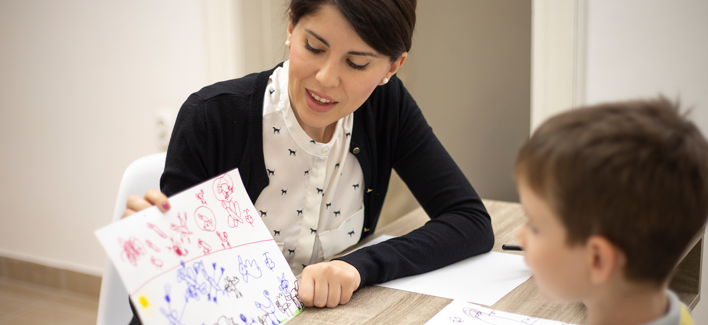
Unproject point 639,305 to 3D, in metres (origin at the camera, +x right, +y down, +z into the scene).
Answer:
(0.27, 0.13, 0.47)

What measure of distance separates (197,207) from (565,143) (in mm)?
488

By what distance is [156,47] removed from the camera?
196cm

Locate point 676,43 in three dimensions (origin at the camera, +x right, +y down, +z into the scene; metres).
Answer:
(0.89, -0.33, 1.39)

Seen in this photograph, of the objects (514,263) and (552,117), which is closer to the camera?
(552,117)

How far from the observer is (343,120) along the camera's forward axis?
1.11m

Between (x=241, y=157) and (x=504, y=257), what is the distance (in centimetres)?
57

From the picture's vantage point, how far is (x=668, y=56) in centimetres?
141

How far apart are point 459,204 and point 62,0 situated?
1.91m

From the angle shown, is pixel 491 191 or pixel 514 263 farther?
pixel 491 191

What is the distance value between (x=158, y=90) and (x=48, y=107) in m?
0.65

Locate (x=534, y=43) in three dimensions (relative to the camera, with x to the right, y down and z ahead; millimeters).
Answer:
(548, -362, 1526)

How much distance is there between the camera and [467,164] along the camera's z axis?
2.56 m

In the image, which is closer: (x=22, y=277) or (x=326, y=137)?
(x=326, y=137)

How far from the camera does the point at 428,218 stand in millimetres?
1339

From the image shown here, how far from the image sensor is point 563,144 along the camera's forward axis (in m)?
0.44

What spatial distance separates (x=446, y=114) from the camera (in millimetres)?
2527

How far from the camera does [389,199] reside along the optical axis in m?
2.65

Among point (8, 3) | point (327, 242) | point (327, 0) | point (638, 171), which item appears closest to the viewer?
point (638, 171)

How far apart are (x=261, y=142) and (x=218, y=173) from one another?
11 cm

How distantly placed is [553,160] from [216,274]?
46 centimetres

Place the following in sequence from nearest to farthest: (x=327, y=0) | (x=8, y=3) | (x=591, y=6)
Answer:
1. (x=327, y=0)
2. (x=591, y=6)
3. (x=8, y=3)

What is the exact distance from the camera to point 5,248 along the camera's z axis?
2566mm
